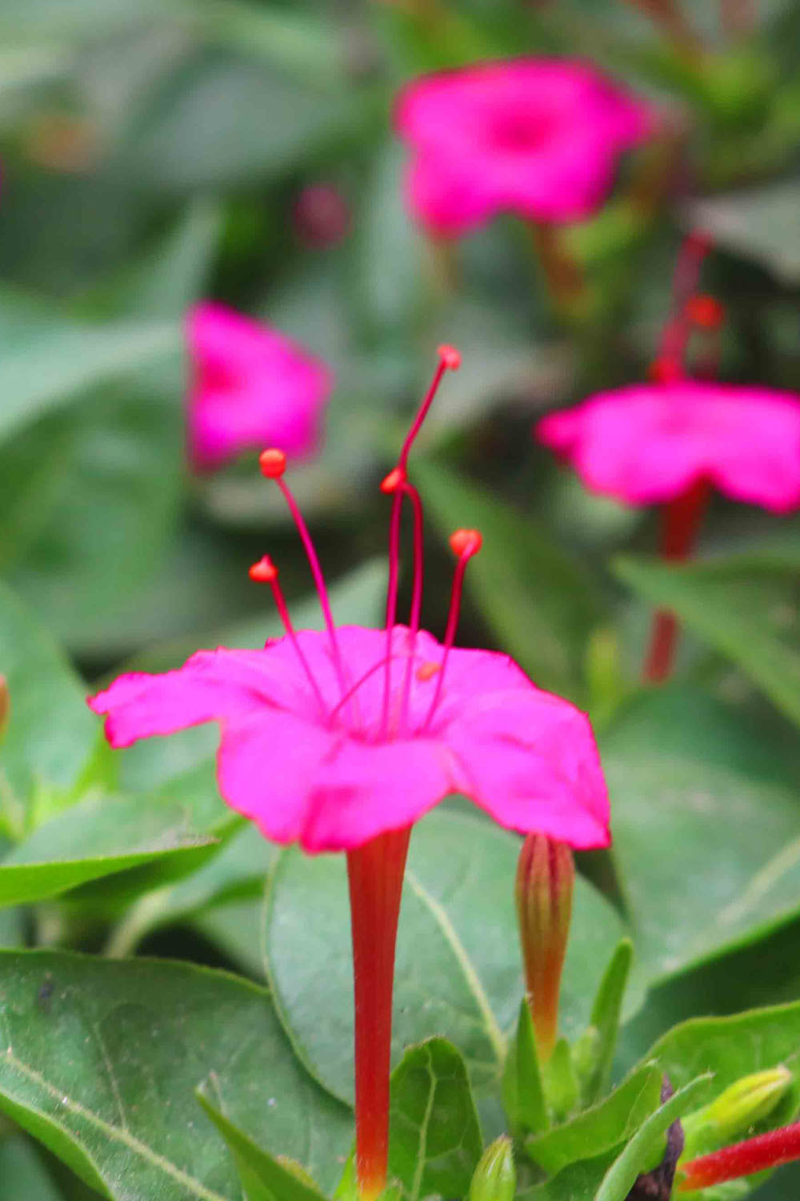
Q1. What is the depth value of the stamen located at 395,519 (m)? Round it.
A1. approximately 0.12 m

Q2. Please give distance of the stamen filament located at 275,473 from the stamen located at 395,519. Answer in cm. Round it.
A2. approximately 1 cm

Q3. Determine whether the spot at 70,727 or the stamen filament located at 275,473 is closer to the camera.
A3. the stamen filament located at 275,473

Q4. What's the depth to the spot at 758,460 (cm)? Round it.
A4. approximately 15 cm

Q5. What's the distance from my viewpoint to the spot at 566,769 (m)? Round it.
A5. approximately 0.10 m

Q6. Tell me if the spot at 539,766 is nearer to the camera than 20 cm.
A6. yes

